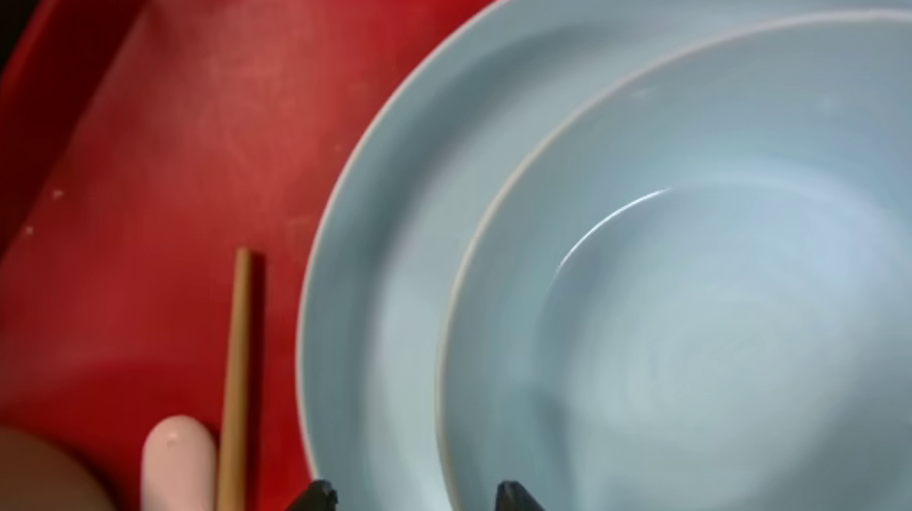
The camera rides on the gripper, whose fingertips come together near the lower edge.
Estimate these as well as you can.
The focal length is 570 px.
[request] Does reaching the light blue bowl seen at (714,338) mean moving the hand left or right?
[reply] Right, no doubt.
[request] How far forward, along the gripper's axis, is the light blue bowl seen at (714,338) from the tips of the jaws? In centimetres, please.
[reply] It's 4.7 centimetres.
